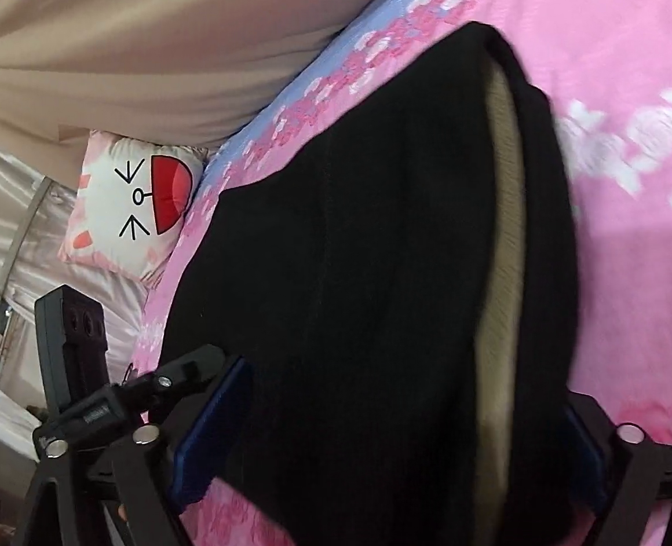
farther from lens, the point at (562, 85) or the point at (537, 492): The point at (562, 85).
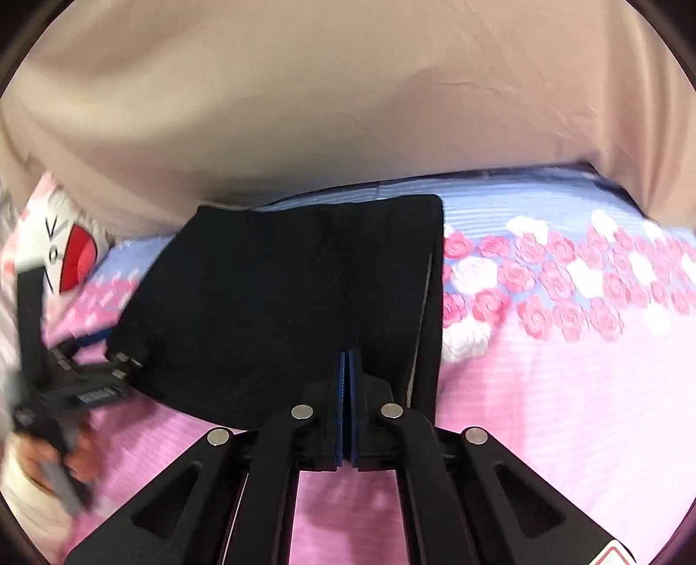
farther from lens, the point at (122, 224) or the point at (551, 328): The point at (122, 224).
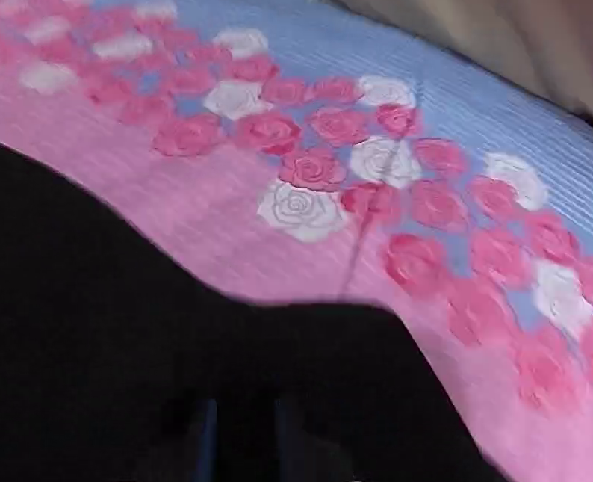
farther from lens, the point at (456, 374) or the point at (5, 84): The point at (5, 84).
